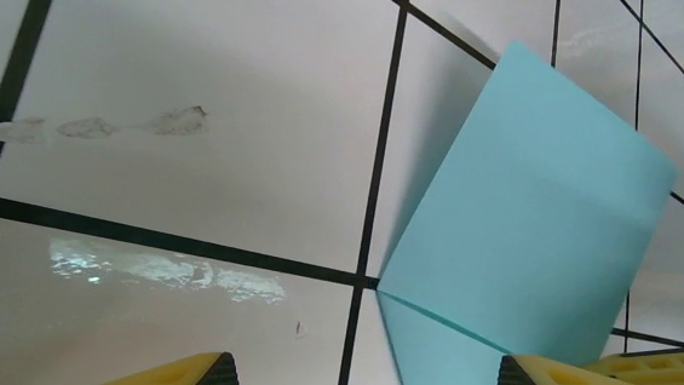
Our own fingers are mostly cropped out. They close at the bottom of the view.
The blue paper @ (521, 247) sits 0.107 metres from the gripper's fingertips.
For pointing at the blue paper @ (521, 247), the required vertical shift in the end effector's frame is down.
